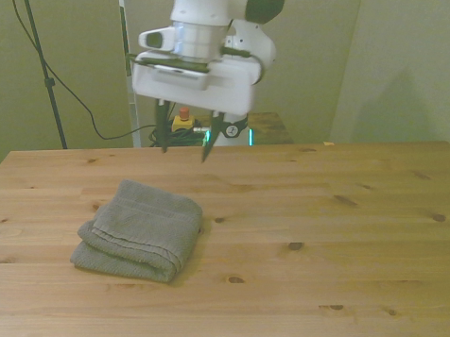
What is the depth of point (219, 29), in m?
0.538
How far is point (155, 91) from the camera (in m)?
0.610
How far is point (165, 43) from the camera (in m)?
0.554
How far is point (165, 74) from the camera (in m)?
0.593
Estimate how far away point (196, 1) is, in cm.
51.3
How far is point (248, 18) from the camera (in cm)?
59.9
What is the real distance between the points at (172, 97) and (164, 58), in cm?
6.2
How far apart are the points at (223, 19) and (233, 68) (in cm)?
7.1
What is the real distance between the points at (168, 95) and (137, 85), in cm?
5.8
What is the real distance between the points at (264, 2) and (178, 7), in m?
0.140
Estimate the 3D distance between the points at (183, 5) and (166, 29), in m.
0.043
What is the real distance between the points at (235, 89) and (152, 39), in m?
0.147
